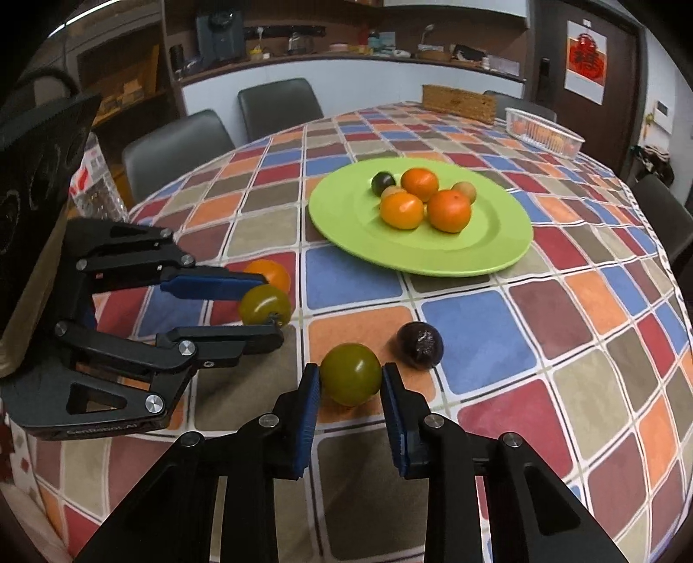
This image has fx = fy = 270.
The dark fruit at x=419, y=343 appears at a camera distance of 0.134 m.
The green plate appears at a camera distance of 0.244 m.
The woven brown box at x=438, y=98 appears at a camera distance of 0.664 m.
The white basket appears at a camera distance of 0.482 m.
